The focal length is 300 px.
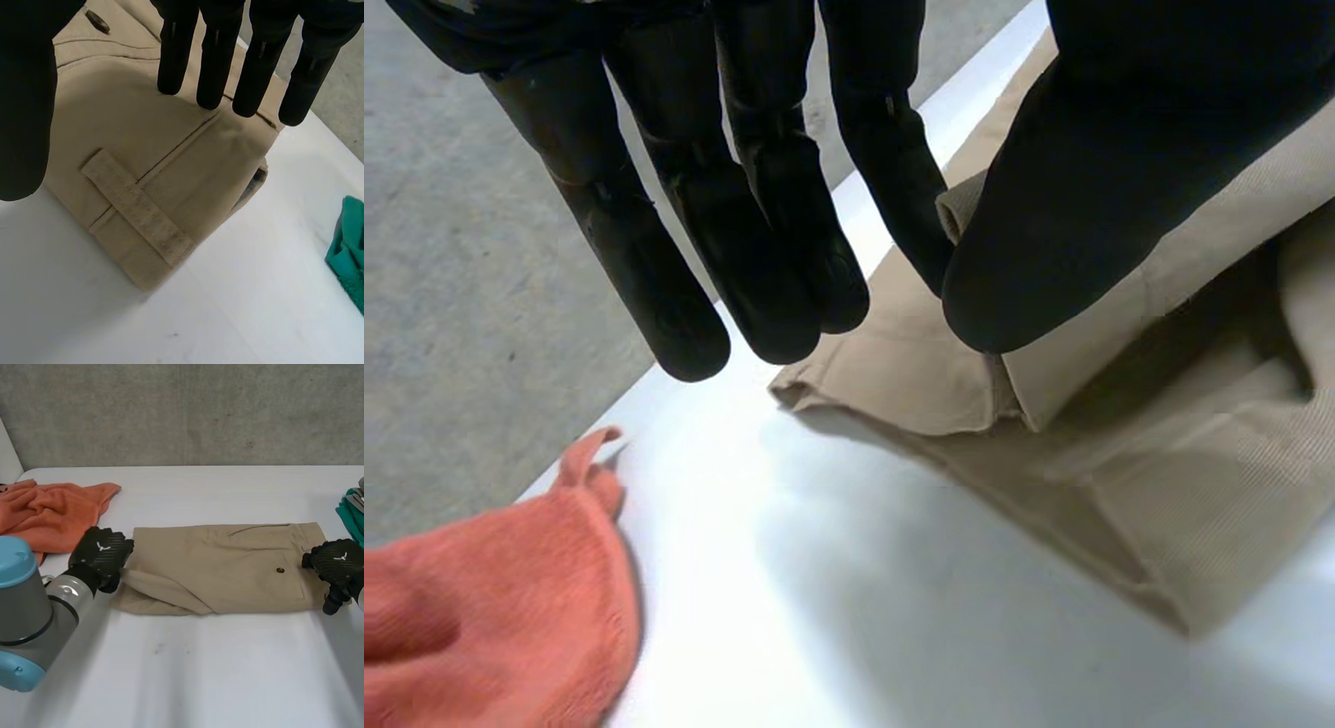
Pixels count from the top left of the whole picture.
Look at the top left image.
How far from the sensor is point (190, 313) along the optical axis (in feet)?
0.488

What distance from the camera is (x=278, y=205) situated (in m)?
0.270

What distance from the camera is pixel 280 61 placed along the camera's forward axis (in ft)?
1.999

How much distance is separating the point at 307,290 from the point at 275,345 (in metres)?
0.064

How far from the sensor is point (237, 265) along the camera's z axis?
0.191m

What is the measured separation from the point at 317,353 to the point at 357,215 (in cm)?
19.0

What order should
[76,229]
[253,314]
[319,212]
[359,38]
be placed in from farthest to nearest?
[359,38] → [319,212] → [253,314] → [76,229]

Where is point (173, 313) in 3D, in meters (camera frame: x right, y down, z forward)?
(-0.004, 0.063, 0.143)

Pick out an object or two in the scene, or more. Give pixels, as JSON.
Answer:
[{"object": "trousers", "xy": [142, 151]}]

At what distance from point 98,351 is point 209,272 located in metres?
0.076

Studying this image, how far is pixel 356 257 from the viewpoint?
245mm

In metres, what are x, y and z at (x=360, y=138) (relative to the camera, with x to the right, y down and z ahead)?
(0.341, -0.083, 0.579)

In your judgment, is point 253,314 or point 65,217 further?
point 253,314

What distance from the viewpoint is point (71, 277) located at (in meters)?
0.125

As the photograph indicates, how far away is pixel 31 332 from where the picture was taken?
106mm

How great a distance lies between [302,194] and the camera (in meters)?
0.313

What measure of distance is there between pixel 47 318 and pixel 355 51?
0.632m

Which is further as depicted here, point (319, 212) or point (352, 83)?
point (352, 83)
